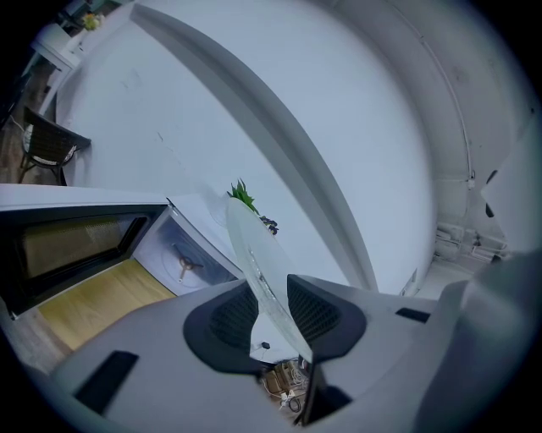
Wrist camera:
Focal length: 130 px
- Point (224,107) is how far from the camera (inches)? Round it.
= 20
- Depth of point (281,224) from the viewer (inches)? Round it.
= 27
- distance camera point (173,152)
[inches] Round it.
= 20
- From where this photo was taken, how far away is point (343,161) (inches)? Round it.
= 20
- Which one is closer up, point (212,172) or point (337,229)?
= point (212,172)
- What's the depth to point (388,200) (inches)? Round it.
= 24
